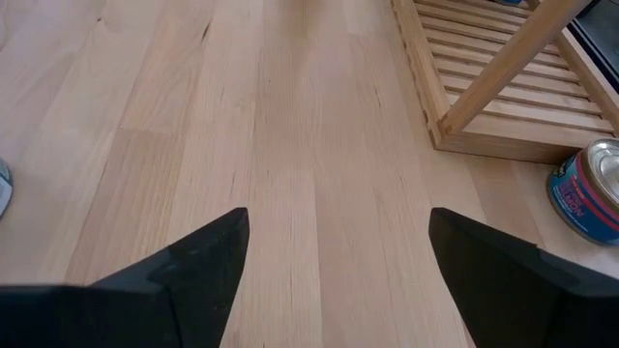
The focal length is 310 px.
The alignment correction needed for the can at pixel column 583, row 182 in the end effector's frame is 21 centimetres right and 4 centimetres down.
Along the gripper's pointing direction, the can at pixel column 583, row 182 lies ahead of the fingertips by 13 centimetres.
